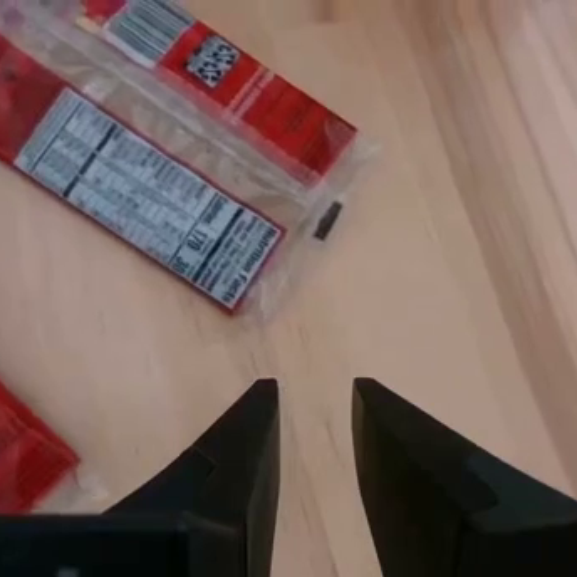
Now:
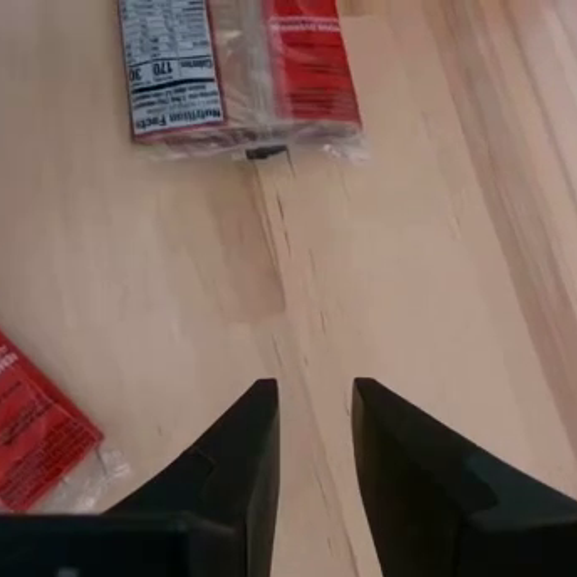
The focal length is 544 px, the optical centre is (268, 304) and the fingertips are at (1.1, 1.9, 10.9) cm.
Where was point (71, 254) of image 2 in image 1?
[43, 278]
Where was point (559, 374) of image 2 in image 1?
[543, 379]
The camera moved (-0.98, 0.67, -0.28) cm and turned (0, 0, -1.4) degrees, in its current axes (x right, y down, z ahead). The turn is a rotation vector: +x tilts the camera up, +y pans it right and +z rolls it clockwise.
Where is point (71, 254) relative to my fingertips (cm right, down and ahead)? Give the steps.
In image 1: (43, 278)
Lens distortion: small
With the camera's turn undone = (43, 278) rotated by (0, 0, 1.4) degrees = (44, 273)
Shift in x = 44 - 71 = -27 px
Pixels from centre = 44 - 268 = -224 px
Depth = (focal length * move right - pixels from centre * move ahead) / shift = (544 * (-0.98) - (-224) * (-0.28)) / (-27) = (-533.12 - 62.72) / (-27) = -595.84 / (-27) = 22.1 cm
Right of the camera = (x - centre x) * depth / focal length = (71 - 268) * 22.1 / 544 = -8.0 cm
Down from the camera = (y - centre y) * depth / focal length = (254 - 304) * 22.1 / 544 = -2.0 cm
From the fingertips = (right, down, depth) - fingertips = (-8.0, -2.0, 22.1) - (1.1, 1.9, 10.9) = (-9.1, -3.9, 11.2) cm
Between the fingers? no
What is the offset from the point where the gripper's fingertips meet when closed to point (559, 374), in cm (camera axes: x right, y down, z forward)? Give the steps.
In image 1: (543, 379)
Lens distortion: small
With the camera's turn undone = (543, 379) rotated by (0, 0, 1.4) degrees = (541, 386)
Shift in x = 541 - 559 = -18 px
Pixels from centre = 541 - 268 = 273 px
Depth = (focal length * move right - pixels from centre * move ahead) / shift = (544 * (-0.98) - 273 * (-0.28)) / (-18) = (-533.12 - (-76.44)) / (-18) = -456.68 / (-18) = 25.4 cm
Right of the camera = (x - centre x) * depth / focal length = (559 - 268) * 25.4 / 544 = 13.6 cm
Down from the camera = (y - centre y) * depth / focal length = (374 - 304) * 25.4 / 544 = 3.3 cm
From the fingertips = (right, down, depth) - fingertips = (13.6, 3.3, 25.4) - (1.1, 1.9, 10.9) = (12.5, 1.4, 14.5) cm
Between the fingers? no
